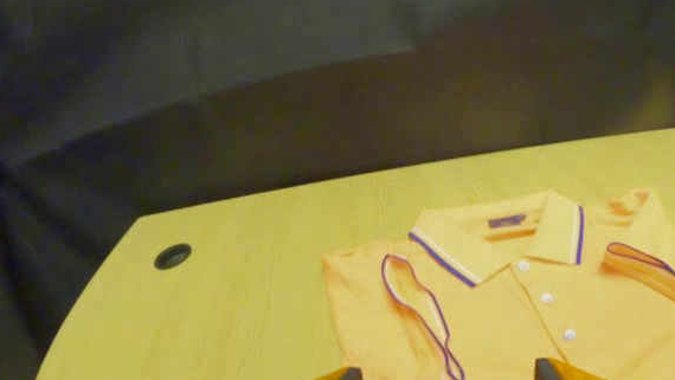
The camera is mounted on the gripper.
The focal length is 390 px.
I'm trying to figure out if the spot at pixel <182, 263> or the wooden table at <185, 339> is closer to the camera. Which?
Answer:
The nearer one is the wooden table at <185, 339>.
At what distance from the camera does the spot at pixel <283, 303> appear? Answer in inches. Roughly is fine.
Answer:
It's roughly 13 inches from the lens.
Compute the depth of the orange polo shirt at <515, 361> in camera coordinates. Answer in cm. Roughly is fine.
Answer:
21 centimetres or so.
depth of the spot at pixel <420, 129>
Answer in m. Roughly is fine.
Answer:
Roughly 0.52 metres from the viewpoint.
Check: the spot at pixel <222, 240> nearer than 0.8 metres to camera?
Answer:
Yes.
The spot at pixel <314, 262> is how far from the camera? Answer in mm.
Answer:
The camera is 383 millimetres from the spot at pixel <314, 262>.
